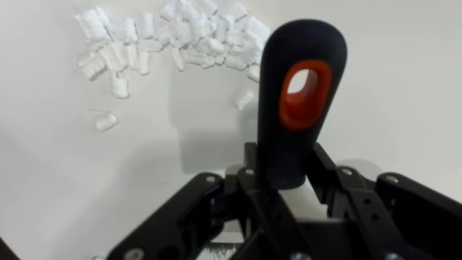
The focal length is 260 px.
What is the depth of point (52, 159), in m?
0.352
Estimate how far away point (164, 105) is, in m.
0.354
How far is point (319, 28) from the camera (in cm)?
9.9
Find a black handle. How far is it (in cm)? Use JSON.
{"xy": [305, 46], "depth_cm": 10.0}
